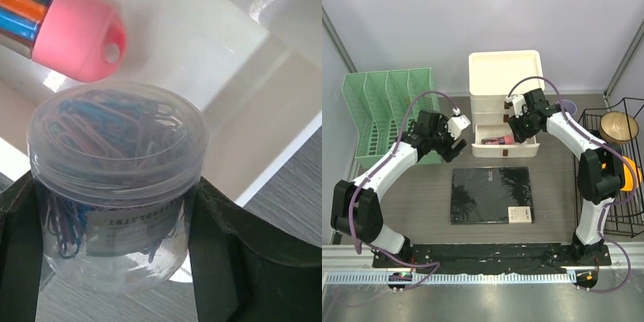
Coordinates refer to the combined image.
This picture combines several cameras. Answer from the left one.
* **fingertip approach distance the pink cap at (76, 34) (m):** 0.066
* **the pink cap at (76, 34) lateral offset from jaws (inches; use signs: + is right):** -0.8
